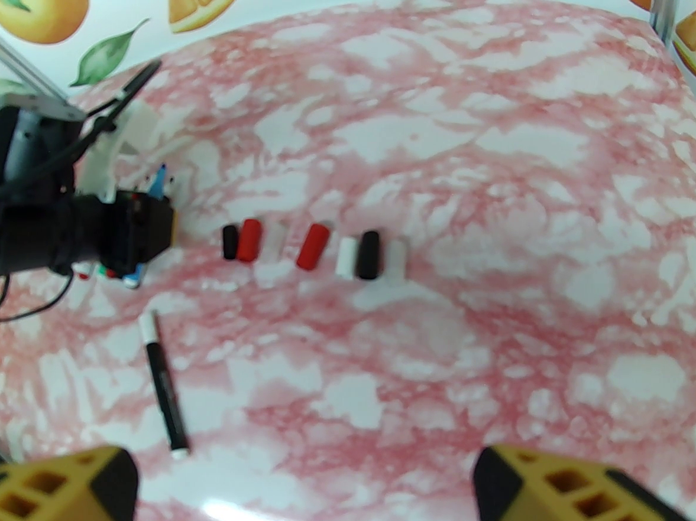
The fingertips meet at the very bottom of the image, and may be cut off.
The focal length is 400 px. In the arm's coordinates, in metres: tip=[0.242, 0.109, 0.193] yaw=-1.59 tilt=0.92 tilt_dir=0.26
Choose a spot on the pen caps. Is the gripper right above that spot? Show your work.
Pen caps: pixel (311, 247)
Where the gripper would land: (403, 452)
Offset right in the image: about -0.060 m
Offset up in the image: about 0.163 m
Image right, in the arm's axes = (cos(yaw), sin(yaw)) = (cos(-1.59), sin(-1.59)) = (-0.019, -1.000)
Image up, in the arm's axes = (-sin(yaw), cos(yaw)) = (1.000, -0.019)
Move = offset right * image right + offset up * image up = -0.060 * (-0.019, -1.000) + 0.163 * (1.000, -0.019) = (0.164, 0.057) m
Target = tip + move = (0.242, 0.109) + (0.164, 0.057) = (0.406, 0.166) m
Distance to move = sqrt(0.164^2 + 0.057^2) = 0.174 m
Lined up (within 0.02 m)? 0.174 >= 0.02, so no
